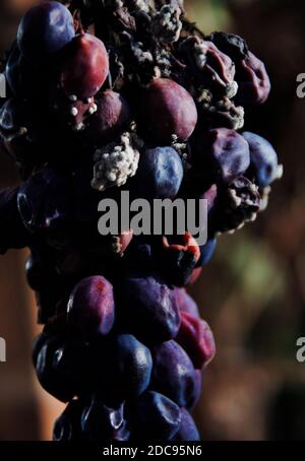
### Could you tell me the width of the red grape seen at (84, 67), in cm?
1 cm

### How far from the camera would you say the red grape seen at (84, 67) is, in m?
0.30 m

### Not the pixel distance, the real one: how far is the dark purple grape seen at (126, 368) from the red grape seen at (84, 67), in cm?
8 cm

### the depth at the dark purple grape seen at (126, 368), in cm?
32 cm

